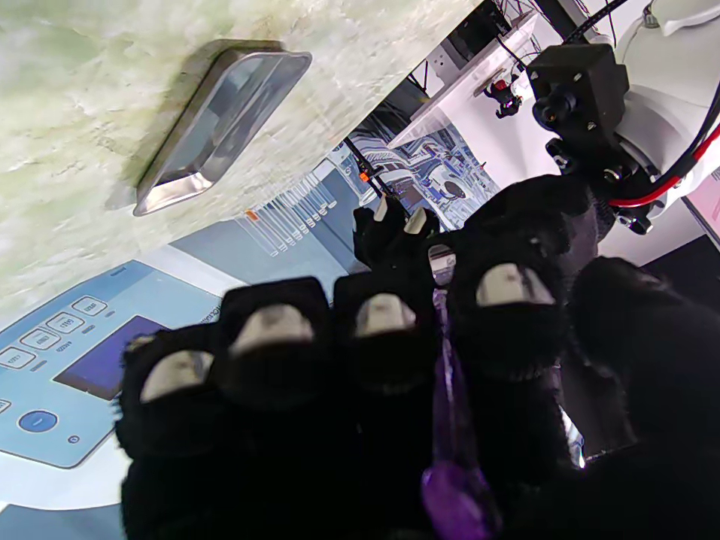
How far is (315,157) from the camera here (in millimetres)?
903

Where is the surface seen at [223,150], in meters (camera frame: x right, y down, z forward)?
(-0.139, -0.124, 0.445)

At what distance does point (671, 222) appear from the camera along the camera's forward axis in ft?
11.100

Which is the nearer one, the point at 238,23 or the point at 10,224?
the point at 238,23

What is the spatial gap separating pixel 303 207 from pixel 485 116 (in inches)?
98.14

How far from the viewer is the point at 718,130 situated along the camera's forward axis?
180mm

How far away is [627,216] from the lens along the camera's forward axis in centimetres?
22.0

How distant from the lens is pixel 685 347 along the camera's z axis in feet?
0.201

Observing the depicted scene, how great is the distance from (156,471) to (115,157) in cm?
36.1

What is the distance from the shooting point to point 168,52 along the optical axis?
0.289 meters

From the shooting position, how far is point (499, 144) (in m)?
3.136

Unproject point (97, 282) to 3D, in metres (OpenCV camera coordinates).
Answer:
(-0.366, 0.018, 0.620)

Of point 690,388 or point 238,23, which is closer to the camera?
point 690,388

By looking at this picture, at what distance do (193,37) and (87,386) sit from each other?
1.464ft

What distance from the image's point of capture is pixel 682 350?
0.200 feet

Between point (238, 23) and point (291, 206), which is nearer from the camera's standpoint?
point (238, 23)

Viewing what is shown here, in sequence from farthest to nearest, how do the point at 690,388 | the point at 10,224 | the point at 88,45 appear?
the point at 10,224, the point at 88,45, the point at 690,388

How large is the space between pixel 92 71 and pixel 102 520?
45.8 cm

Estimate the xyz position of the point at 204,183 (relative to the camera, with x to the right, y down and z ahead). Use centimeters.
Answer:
(-17.6, -9.9, 49.4)

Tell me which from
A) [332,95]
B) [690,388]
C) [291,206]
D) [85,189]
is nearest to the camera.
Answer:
[690,388]

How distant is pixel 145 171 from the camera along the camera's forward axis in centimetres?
41.9

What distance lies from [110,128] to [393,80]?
22.37 inches

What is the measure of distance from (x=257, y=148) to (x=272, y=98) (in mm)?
182
